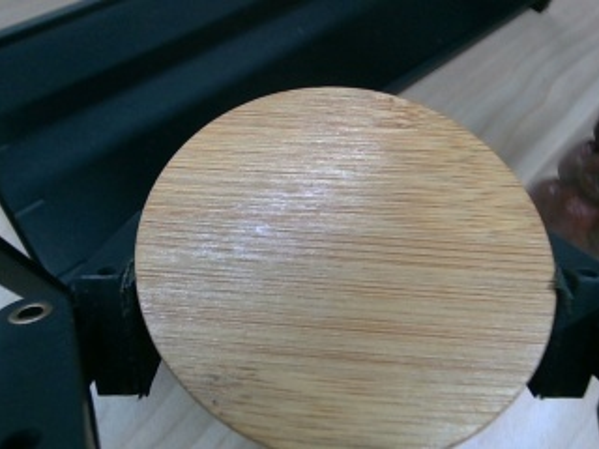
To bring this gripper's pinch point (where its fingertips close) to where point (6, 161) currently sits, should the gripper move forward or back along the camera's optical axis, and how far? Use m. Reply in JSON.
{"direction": "forward", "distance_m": 0.129}

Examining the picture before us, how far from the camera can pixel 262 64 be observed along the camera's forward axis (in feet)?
0.996

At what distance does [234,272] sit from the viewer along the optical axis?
71mm

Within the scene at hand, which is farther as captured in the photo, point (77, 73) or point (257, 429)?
point (77, 73)

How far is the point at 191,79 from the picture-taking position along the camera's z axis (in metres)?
0.288

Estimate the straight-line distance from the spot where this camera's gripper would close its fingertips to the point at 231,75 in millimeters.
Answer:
220

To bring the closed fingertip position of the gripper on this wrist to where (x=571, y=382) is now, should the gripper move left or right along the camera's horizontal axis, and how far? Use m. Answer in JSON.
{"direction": "right", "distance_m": 0.045}

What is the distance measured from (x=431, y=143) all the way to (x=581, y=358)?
1.95 inches

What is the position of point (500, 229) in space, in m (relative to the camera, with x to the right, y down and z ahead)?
(0.037, 0.001, 0.076)

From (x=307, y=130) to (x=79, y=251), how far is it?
18.2cm

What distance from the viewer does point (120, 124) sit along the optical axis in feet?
0.858

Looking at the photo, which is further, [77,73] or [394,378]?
[77,73]

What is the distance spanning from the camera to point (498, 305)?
0.070 meters

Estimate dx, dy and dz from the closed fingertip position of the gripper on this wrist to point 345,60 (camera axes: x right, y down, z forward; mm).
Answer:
(28, -128, 201)

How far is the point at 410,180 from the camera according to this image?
0.080m

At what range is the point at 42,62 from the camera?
288mm

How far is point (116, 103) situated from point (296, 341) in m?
0.258

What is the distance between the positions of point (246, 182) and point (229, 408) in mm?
40

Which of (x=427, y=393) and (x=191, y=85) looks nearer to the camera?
(x=427, y=393)

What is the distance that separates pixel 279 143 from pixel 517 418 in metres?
0.193

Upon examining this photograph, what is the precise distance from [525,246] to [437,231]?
1.6 cm

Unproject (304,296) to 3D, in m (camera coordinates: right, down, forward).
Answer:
(0.001, 0.012, 0.070)

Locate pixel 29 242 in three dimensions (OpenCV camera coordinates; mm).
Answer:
(-147, 10, 216)

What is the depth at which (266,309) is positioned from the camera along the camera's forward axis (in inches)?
2.70

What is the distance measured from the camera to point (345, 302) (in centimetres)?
6.9
